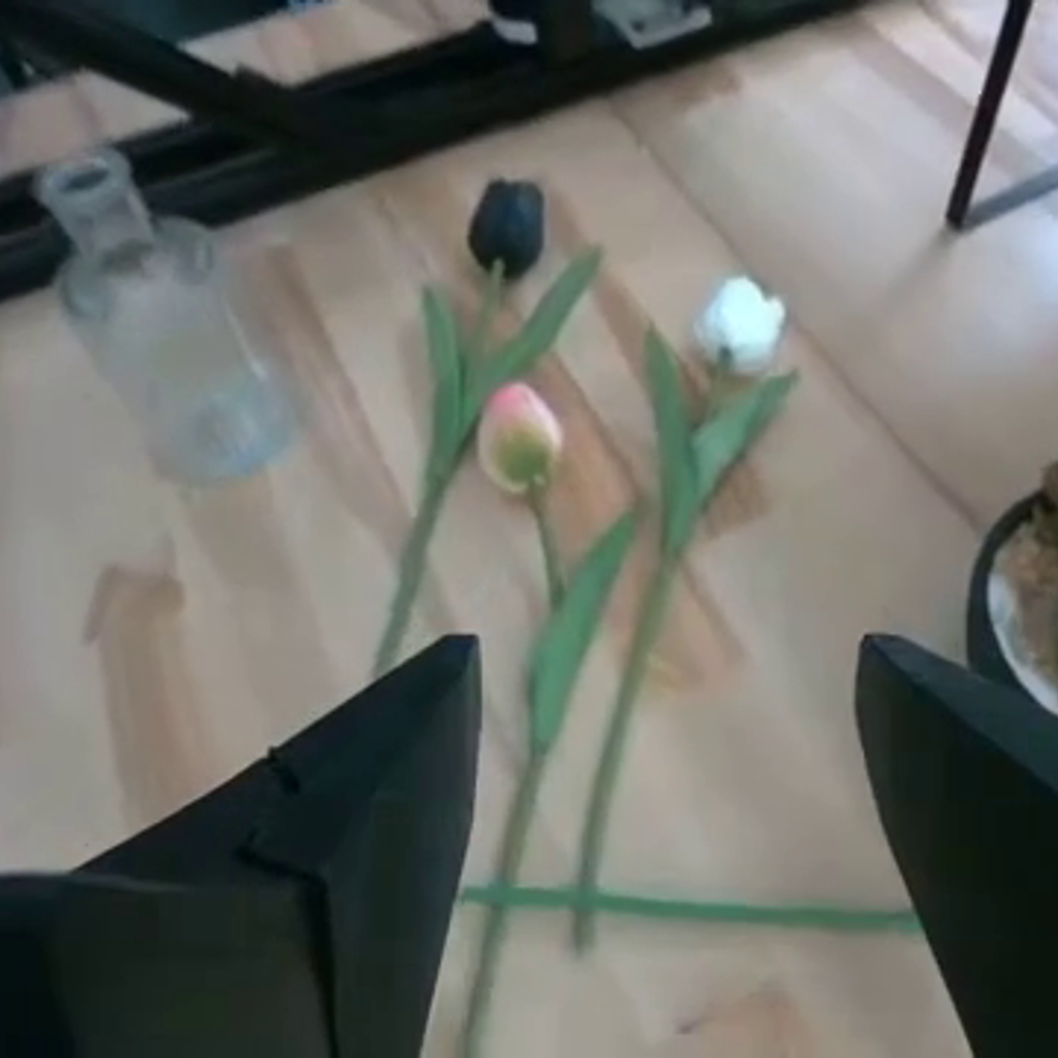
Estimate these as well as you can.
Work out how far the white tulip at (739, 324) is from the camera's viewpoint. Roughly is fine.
39 cm

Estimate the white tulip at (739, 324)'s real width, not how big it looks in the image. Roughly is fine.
3 cm

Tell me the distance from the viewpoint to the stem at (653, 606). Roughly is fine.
34 cm

